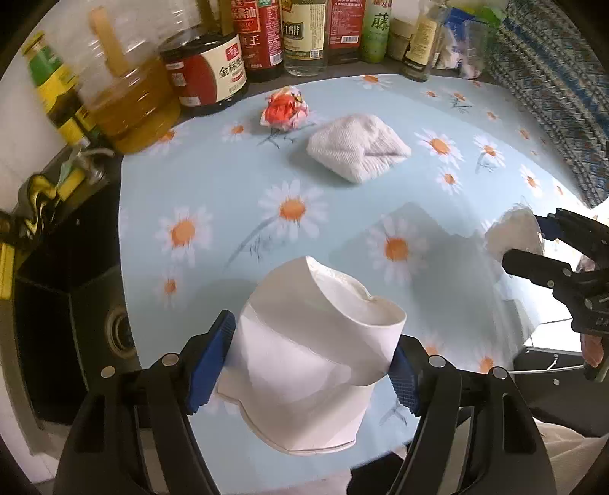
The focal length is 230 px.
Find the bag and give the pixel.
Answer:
(511,234)

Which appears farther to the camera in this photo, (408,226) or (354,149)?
(408,226)

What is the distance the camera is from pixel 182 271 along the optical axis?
0.19 m

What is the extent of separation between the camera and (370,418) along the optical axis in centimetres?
15.3

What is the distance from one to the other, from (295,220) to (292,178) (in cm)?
4.5

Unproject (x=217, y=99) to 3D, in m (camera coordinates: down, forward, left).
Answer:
(-0.193, 0.233, 0.111)

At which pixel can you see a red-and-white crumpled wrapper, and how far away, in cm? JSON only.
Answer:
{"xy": [283, 110], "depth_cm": 20.0}

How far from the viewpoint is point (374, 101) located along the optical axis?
0.26 meters

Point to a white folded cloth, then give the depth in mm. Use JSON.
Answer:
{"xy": [357, 147], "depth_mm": 176}

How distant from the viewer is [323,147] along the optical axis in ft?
0.60

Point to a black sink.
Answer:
(76, 305)

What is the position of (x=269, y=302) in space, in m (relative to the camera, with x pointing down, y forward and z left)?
(0.021, 0.099, 0.016)

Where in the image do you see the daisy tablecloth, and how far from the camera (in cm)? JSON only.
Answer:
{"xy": [228, 198], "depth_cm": 21.1}

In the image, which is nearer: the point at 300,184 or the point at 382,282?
the point at 382,282

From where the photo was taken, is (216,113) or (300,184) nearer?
(300,184)

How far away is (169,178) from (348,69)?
311 millimetres

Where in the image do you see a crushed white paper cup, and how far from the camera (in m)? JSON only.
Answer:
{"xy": [315, 354], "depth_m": 0.094}

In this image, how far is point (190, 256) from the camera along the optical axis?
0.636 ft

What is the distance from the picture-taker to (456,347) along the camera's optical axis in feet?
0.55

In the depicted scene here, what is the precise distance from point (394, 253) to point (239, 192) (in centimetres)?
15.2

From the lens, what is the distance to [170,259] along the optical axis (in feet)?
0.63

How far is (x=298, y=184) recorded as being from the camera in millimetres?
215

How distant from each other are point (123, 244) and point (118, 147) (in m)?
0.15
